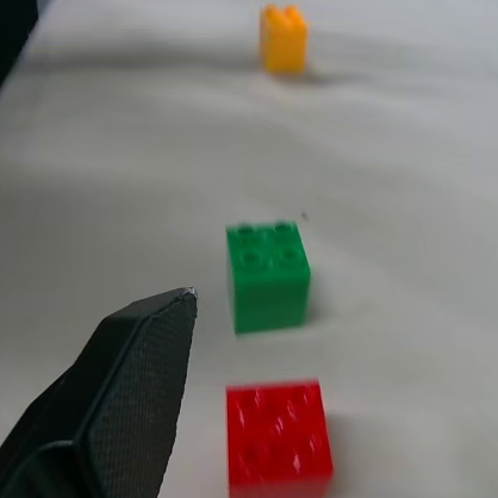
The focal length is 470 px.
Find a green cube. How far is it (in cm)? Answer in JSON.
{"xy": [268, 274], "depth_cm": 18.7}
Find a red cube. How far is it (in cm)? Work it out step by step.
Pixel: (278, 446)
Edge pixels: (228, 452), (329, 444)
Size in the image = √((329 - 228)² + (452 - 444)²) = 101 px
Real size ≈ 3.0 cm
Depth = focal length × real size / size in the image = 470 × 3.0 / 101 = 14.0 cm
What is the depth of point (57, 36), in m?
0.367
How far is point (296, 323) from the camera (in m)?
0.209
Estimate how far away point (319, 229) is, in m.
0.254
